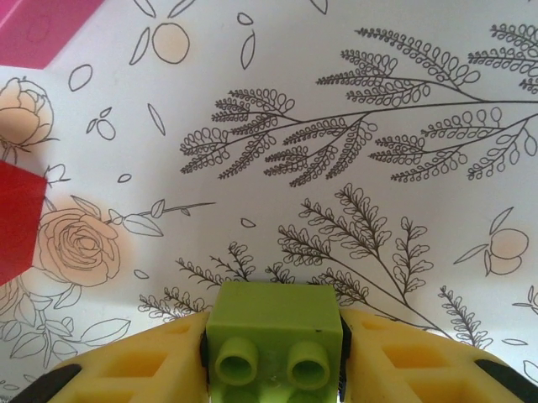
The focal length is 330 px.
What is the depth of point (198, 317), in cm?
8.4
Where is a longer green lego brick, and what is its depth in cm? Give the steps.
Location: (275, 333)
Edge pixels: (208, 342), (341, 342)
Span in the image = 341 − 208 = 133 px
Real span ≈ 3.1 cm
Distance = focal length × real span / span in the image = 330 × 3.1 / 133 = 7.7 cm
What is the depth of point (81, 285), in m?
0.103
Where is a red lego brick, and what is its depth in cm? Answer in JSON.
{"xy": [21, 186], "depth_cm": 8.5}
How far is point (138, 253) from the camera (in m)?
0.097
